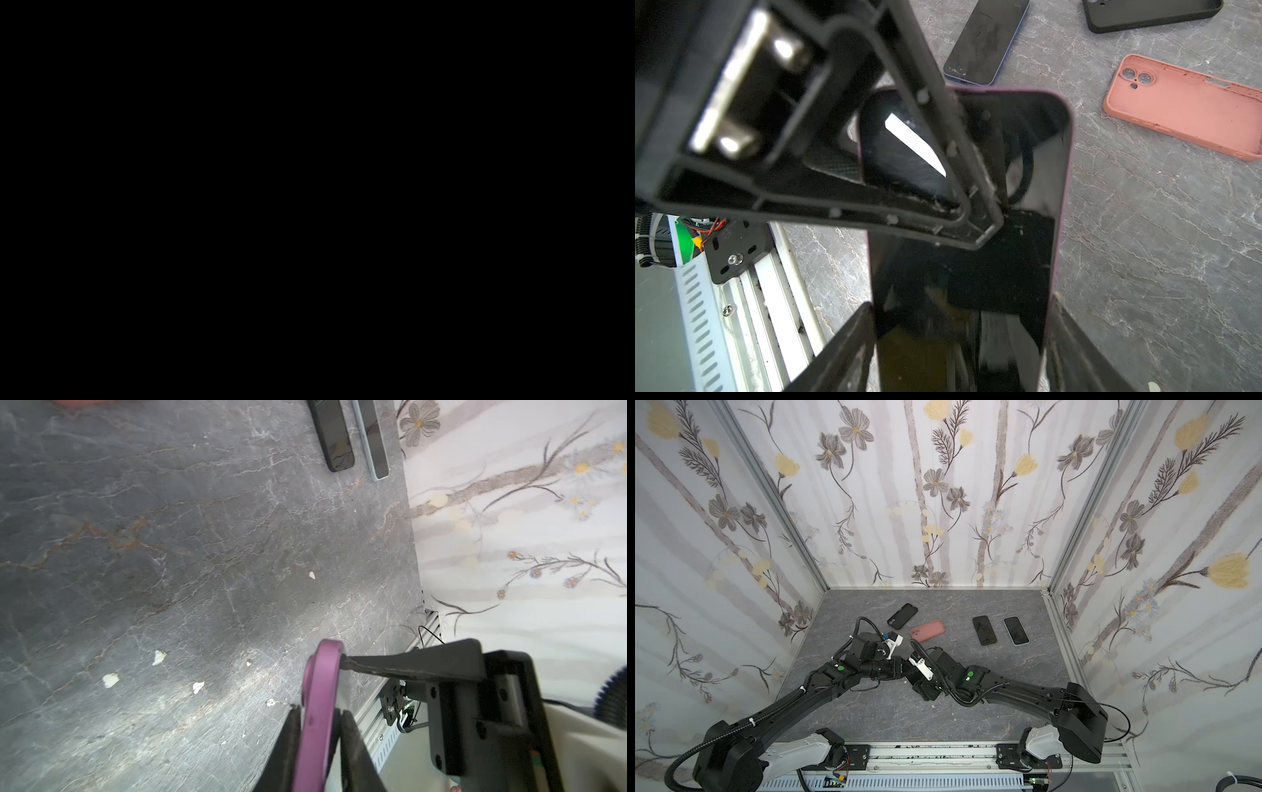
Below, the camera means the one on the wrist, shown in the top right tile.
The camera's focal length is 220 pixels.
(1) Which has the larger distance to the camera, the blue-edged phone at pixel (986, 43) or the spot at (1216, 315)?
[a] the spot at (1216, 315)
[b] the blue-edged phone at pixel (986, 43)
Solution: b
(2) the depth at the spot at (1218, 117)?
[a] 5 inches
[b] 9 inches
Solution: b
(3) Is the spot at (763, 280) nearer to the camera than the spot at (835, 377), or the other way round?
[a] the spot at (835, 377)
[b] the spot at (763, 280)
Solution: a
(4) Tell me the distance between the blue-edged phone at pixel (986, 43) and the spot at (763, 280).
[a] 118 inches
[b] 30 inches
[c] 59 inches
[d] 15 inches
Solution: d
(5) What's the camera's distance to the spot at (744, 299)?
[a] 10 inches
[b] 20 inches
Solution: a
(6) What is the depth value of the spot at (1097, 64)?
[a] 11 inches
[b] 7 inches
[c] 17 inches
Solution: a
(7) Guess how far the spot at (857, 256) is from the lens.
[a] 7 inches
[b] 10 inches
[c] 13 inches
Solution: b
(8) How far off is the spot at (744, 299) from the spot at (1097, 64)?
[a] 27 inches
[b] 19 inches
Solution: b
